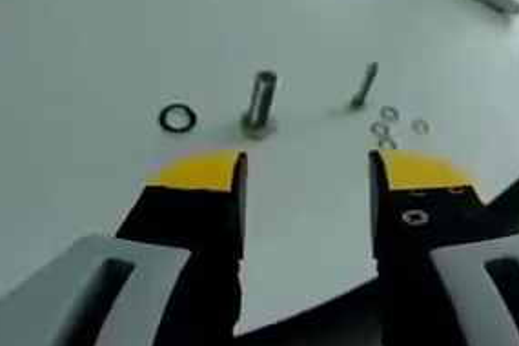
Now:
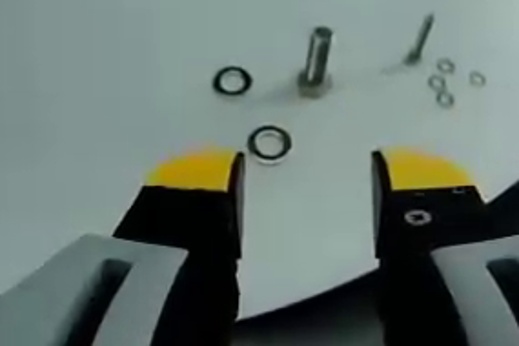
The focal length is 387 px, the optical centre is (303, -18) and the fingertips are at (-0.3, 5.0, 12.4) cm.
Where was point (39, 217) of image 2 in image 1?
out of view
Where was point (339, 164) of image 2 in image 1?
[286, 202]
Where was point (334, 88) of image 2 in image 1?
[277, 131]
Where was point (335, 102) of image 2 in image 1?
[278, 145]
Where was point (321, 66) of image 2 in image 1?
[264, 109]
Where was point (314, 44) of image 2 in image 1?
[258, 88]
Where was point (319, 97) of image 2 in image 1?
[262, 139]
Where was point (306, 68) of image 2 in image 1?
[250, 110]
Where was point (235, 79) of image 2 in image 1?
[180, 116]
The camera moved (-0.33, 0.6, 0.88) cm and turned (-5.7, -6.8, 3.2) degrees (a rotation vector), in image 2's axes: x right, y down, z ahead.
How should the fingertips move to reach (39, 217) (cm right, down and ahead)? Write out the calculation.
Match in image 1: out of view, so can't triangulate
Depth by eye ~ 20.4 cm
Right of the camera ~ -20.4 cm
Down from the camera ~ 18.2 cm
From the fingertips = (right, down, depth) - fingertips = (-20.4, 18.2, 20.4) - (-0.3, 5.0, 12.4) = (-20.1, 13.2, 8.0) cm
Would the fingertips close on that exact spot? no
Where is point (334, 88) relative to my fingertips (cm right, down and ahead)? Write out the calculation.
Match in image 1: (277, 131)
Lens distortion: small
Without the rotation = (277, 131) rotated by (5.7, 6.8, -3.2) degrees = (330, 88)
Disparity in x = 330 - 334 = -4 px, too small to triangulate
Depth by eye ~ 34.9 cm
Right of the camera ~ 2.8 cm
Down from the camera ~ 9.8 cm
From the fingertips = (right, down, depth) - fingertips = (2.8, 9.8, 34.9) - (-0.3, 5.0, 12.4) = (3.1, 4.8, 22.5) cm
Would the fingertips close on that exact spot? no
